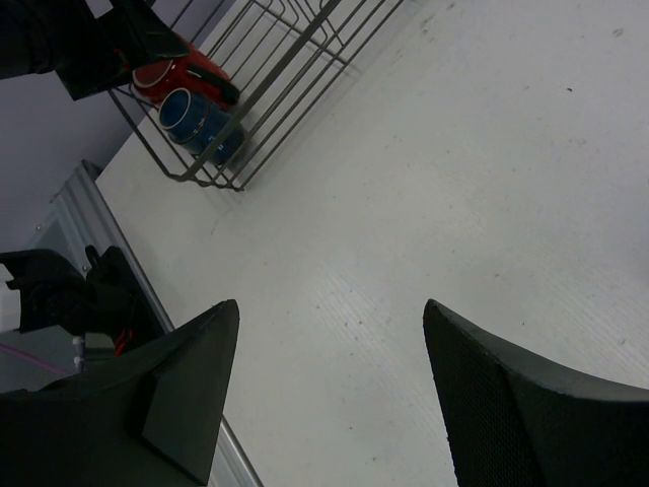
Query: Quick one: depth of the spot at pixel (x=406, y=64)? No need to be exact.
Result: 43 cm
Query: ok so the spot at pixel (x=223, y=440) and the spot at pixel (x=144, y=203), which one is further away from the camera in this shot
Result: The spot at pixel (x=144, y=203)
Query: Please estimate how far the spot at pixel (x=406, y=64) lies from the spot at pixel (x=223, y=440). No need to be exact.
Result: 46 cm
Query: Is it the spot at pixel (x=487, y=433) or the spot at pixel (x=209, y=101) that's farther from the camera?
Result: The spot at pixel (x=209, y=101)
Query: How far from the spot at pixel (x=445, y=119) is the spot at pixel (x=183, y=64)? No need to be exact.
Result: 29 cm
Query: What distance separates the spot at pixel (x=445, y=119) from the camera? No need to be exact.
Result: 40 cm
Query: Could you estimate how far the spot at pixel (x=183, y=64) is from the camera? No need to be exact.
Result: 44 cm
